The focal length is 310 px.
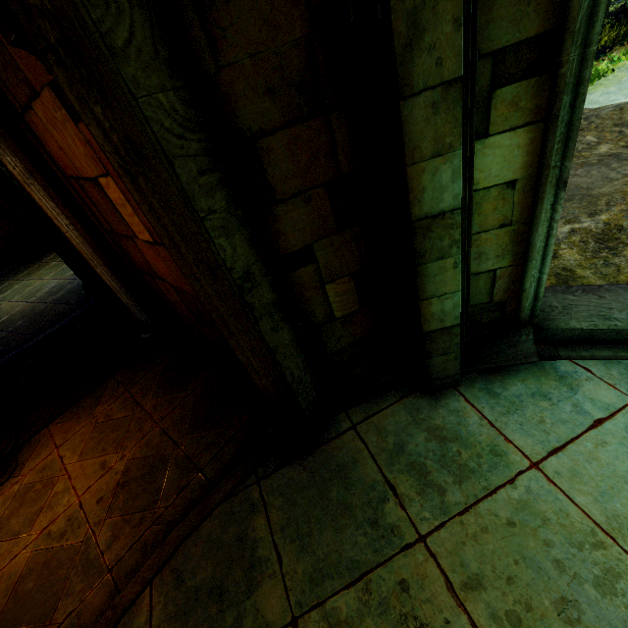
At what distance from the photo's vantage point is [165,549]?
292cm

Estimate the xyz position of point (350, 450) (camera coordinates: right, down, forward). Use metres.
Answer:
(0.37, 1.37, 3.15)

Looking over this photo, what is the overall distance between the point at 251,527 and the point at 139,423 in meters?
2.40

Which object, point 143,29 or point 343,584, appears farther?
point 343,584

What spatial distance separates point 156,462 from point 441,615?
3.23 metres

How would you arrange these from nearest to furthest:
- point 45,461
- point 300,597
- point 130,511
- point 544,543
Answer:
point 544,543
point 300,597
point 130,511
point 45,461

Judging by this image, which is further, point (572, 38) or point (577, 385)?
point (577, 385)

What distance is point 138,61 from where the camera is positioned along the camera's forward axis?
151cm

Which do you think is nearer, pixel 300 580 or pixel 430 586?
pixel 430 586

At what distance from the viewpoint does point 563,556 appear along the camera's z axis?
2.17 meters

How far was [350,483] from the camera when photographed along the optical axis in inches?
115

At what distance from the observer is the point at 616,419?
2.70 m

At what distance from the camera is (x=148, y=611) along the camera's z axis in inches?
103

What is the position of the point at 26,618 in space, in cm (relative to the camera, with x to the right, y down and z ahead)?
(-266, 281, 290)

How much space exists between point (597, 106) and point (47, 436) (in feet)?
42.8

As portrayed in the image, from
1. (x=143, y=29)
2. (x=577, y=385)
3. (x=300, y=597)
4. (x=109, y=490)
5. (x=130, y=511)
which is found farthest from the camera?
(x=109, y=490)

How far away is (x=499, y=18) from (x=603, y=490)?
3289 millimetres

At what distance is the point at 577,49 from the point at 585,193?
14.7ft

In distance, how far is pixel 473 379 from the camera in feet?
11.0

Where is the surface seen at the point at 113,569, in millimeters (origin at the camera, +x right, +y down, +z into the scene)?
(-1921, 2447, 3006)

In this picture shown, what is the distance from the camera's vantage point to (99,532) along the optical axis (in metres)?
3.33

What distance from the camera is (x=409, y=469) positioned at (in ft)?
9.40

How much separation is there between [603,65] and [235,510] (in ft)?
45.6
